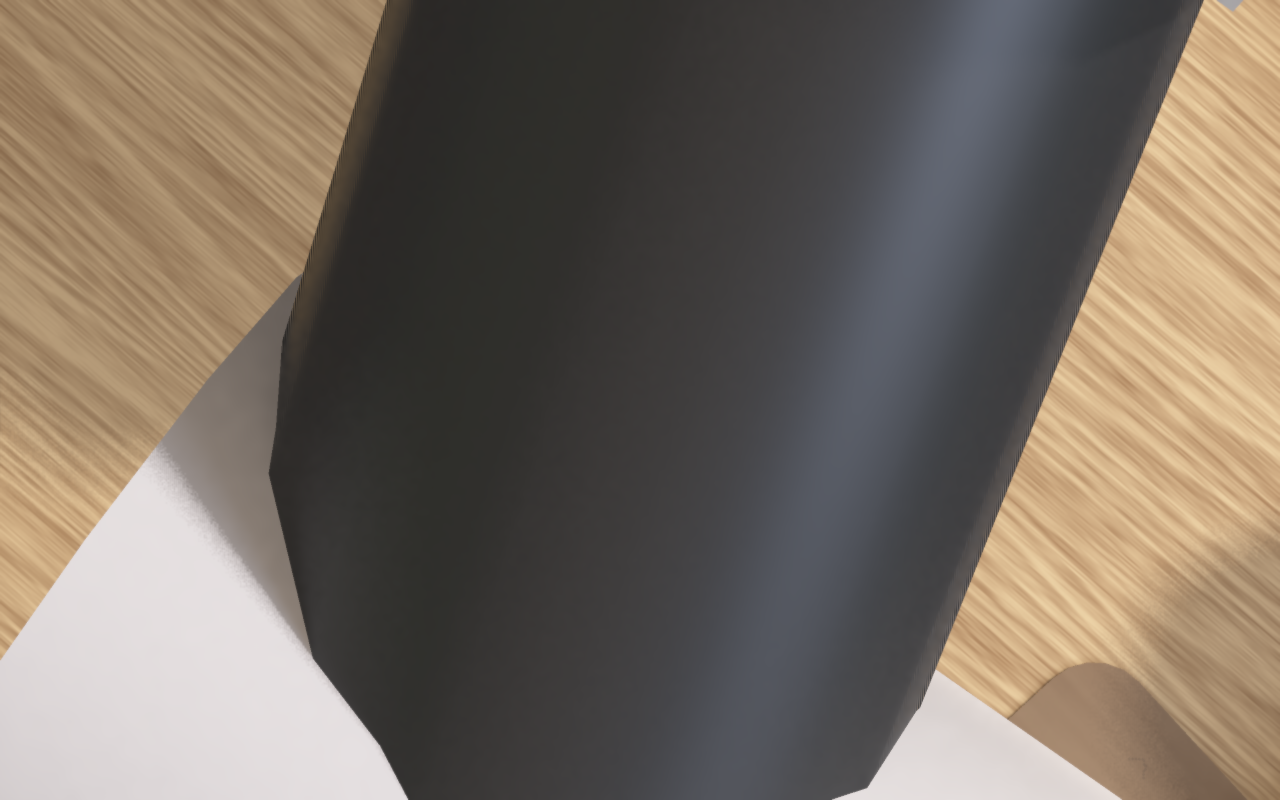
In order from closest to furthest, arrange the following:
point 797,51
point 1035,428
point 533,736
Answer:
1. point 797,51
2. point 533,736
3. point 1035,428

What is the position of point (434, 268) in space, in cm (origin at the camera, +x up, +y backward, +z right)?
(1.3, -48.4, -2.1)

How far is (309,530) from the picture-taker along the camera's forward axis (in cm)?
50.6

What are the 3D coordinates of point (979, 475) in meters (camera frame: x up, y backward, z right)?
(-0.008, -0.499, 0.036)

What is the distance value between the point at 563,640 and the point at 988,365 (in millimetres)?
53

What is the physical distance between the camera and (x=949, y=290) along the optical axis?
1.560 ft

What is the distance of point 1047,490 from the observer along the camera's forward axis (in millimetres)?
957

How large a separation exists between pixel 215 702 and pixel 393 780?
0.021 metres

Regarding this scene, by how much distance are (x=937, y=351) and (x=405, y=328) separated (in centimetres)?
5.5

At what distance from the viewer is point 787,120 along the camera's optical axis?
461 mm

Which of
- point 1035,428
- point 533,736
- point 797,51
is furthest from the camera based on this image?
point 1035,428

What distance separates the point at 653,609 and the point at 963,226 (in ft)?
0.173

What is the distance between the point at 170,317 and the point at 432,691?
468 millimetres

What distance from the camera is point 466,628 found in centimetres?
49.4

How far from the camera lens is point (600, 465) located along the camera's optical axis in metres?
0.482

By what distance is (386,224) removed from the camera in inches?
19.34

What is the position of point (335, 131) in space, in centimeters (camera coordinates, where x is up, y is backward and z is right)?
(5.4, -95.8, -6.2)

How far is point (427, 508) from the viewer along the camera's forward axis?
1.615 ft

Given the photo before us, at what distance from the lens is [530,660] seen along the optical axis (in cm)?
49.4

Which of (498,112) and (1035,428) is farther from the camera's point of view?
(1035,428)

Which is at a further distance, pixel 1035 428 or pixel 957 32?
pixel 1035 428
